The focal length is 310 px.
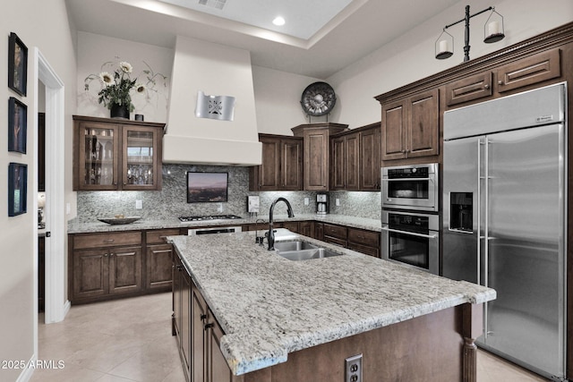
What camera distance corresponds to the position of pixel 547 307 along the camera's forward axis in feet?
7.09

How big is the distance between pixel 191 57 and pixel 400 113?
2965 millimetres

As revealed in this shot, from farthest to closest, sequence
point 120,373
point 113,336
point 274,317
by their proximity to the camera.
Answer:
point 113,336, point 120,373, point 274,317

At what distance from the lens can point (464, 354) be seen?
1385 millimetres

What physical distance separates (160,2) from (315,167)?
123 inches

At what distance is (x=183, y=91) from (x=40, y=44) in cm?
190

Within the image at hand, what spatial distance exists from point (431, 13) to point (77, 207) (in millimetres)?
5143

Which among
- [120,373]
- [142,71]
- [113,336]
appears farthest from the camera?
[142,71]

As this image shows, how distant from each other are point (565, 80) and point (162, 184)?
454 centimetres

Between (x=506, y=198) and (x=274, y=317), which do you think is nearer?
(x=274, y=317)

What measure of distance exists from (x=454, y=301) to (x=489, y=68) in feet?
7.19

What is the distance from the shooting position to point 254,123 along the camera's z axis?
15.4ft

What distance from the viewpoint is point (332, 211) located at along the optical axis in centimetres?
566

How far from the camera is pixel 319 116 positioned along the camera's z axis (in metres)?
5.86

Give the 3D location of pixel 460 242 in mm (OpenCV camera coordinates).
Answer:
(1559, 465, 2738)

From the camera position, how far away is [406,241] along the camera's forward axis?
10.9ft

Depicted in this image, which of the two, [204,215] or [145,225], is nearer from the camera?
[145,225]

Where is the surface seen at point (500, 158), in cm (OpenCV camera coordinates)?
(170, -26, 242)

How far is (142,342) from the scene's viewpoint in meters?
2.79

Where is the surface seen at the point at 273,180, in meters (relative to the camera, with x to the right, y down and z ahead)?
(-0.21, -0.18, 5.05)

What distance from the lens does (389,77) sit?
447 centimetres

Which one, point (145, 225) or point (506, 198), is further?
point (145, 225)

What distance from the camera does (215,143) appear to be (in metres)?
4.33
